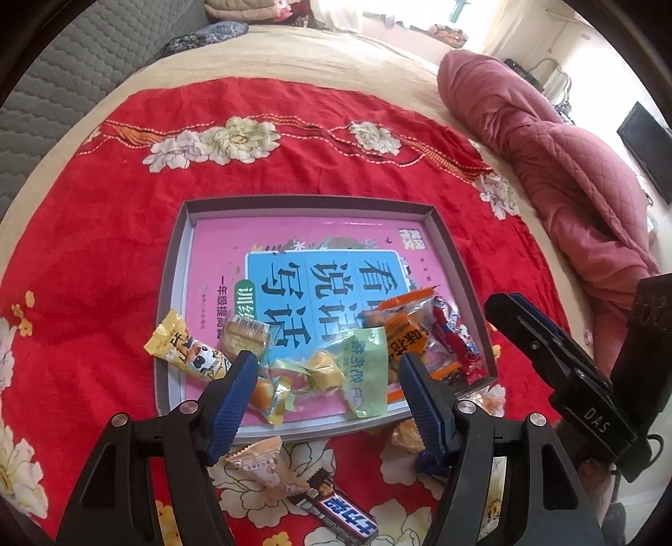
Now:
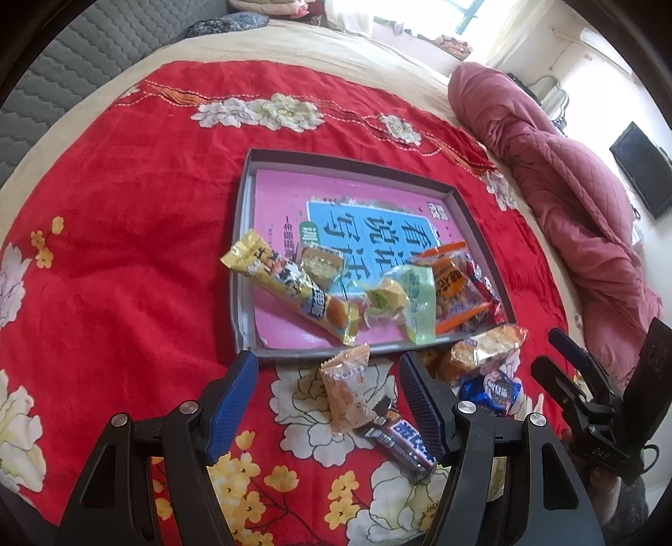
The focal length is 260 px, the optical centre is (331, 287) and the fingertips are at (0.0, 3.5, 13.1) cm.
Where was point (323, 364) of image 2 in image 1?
[231, 456]
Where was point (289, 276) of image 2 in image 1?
[203, 364]
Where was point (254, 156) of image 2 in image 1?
[191, 208]
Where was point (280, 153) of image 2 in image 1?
[216, 200]
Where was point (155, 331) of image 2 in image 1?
[107, 404]
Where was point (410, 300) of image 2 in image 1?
[351, 372]
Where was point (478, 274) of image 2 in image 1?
[451, 322]
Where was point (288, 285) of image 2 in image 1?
[203, 373]
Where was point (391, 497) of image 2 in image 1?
out of view
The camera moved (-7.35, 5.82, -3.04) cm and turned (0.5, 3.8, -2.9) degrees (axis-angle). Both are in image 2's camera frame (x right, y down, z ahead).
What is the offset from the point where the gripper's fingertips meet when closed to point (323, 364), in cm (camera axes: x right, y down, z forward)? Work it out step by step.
Match in image 1: (231, 456)
Lens distortion: too large to triangulate
Depth ≈ 15.7 cm
Right of the camera ≈ -0.5 cm
Down from the camera ≈ 4.8 cm
Offset = (right, down, depth) - fingertips = (-0.5, 4.8, 15.7) - (0.0, 3.5, 13.1) = (-0.5, 1.3, 2.6) cm
Between the fingers? no
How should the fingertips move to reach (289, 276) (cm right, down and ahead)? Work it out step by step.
Match in image 1: (203, 364)
Lens distortion: too large to triangulate
Depth ≈ 18.5 cm
Right of the camera = (x - centre x) * depth / focal length = (289 - 331) * 18.5 / 260 = -3.0 cm
Down from the camera = (y - centre y) * depth / focal length = (276 - 287) * 18.5 / 260 = -0.8 cm
Offset = (right, down, depth) - fingertips = (-3.0, -0.8, 18.5) - (0.0, 3.5, 13.1) = (-3.0, -4.3, 5.4) cm
Between the fingers? no
